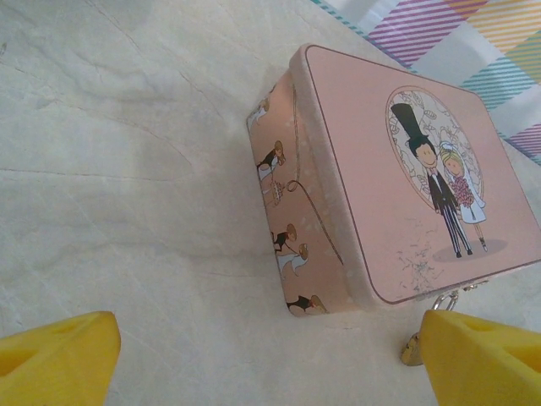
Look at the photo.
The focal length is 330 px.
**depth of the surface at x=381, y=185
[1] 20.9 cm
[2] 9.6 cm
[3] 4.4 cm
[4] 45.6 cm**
[1]

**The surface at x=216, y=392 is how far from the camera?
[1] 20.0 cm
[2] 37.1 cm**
[1]

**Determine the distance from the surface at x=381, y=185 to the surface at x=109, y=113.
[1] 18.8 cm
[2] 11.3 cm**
[1]

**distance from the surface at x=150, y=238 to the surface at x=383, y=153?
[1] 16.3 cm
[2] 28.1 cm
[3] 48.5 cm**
[1]

